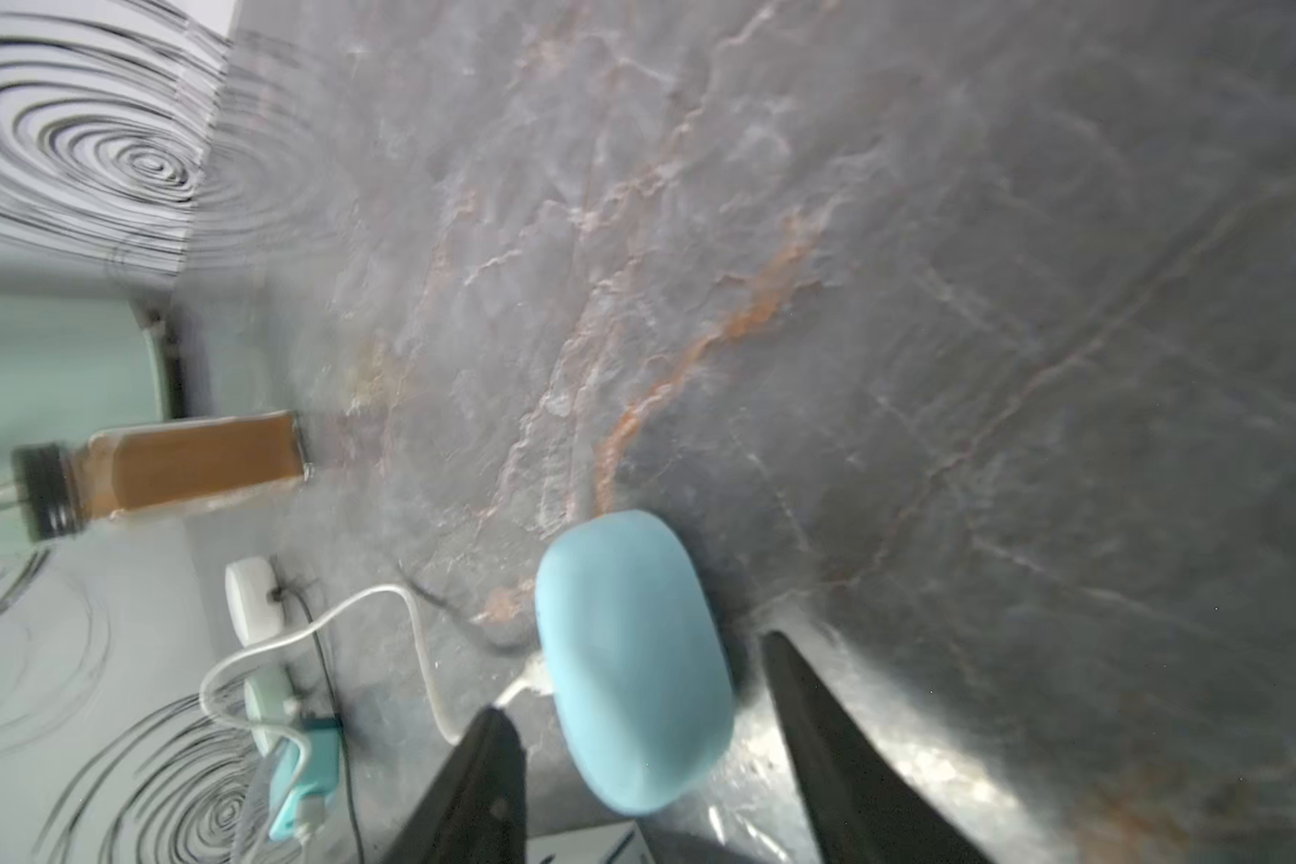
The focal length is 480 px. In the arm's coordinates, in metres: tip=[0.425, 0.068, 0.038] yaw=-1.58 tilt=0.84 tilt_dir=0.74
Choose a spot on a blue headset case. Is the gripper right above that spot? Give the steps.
Blue headset case: pixel (635, 659)
Going straight down, the gripper lands at: (719, 671)
Error right in the image ~ -0.014 m
Error up in the image ~ 0.003 m
Image right, in the arm's axes = (cos(yaw), sin(yaw)) = (cos(-1.58), sin(-1.58)) = (-0.009, -1.000)
Image up, in the arm's axes = (-sin(yaw), cos(yaw)) = (1.000, -0.009)
Move = error right * image right + error up * image up = -0.014 * (-0.009, -1.000) + 0.003 * (1.000, -0.009) = (0.003, 0.014) m
Target = tip + move = (0.425, 0.068) + (0.003, 0.014) = (0.428, 0.082) m
Distance to move = sqrt(0.003**2 + 0.014**2) = 0.014 m
Lined up (within 0.02 m)? 0.014 < 0.02, so yes
